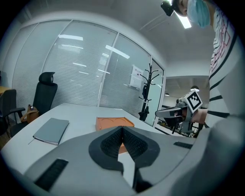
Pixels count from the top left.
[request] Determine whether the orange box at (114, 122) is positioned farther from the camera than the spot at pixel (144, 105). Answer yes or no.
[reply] No
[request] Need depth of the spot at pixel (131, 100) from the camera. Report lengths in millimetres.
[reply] Around 1268 millimetres
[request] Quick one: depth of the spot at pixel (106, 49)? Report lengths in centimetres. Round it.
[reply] Around 86 centimetres
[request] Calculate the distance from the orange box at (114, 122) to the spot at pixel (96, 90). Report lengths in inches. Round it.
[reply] Around 28 inches
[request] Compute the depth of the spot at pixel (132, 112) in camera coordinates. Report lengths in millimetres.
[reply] Around 1326 millimetres
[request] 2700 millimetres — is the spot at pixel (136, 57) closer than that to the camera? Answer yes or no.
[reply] Yes
